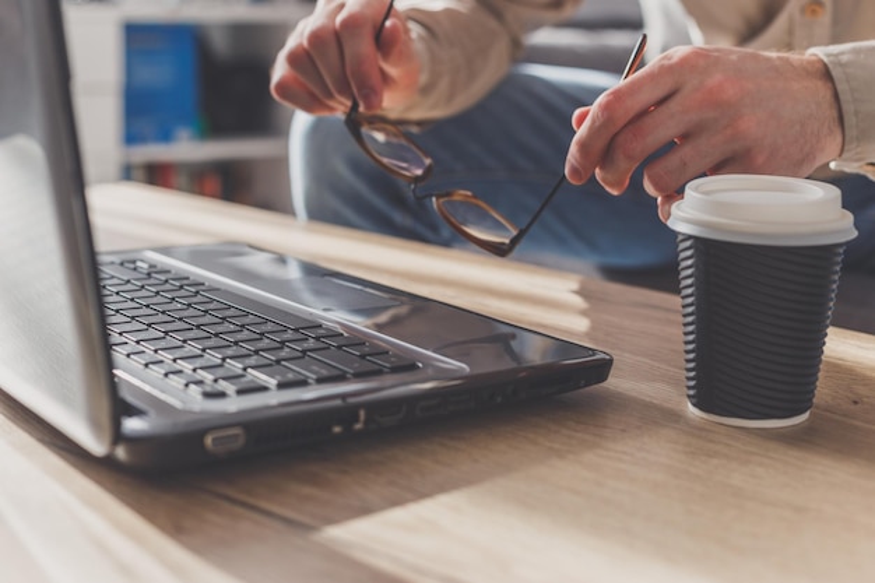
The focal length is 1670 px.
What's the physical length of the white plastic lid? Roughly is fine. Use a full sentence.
The length of the white plastic lid is about 82 millimeters.

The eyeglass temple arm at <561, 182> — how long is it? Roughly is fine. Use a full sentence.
Physically, the eyeglass temple arm at <561, 182> is about 138 millimeters in length.

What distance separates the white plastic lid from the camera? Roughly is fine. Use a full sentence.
The distance from the camera to the white plastic lid is 751 millimeters.

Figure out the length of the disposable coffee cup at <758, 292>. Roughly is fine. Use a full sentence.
The estimated length of the disposable coffee cup at <758, 292> is 114 millimeters.

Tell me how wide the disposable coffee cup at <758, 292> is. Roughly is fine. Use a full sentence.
The disposable coffee cup at <758, 292> measures 70 millimeters across.

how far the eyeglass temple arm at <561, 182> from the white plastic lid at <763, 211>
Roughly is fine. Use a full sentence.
The actual distance between the eyeglass temple arm at <561, 182> and the white plastic lid at <763, 211> is close to 208 millimeters.

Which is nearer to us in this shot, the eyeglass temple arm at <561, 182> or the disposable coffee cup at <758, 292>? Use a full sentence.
Comparing the eyeglass temple arm at <561, 182> with the disposable coffee cup at <758, 292>, the nearer to the camera is the disposable coffee cup.

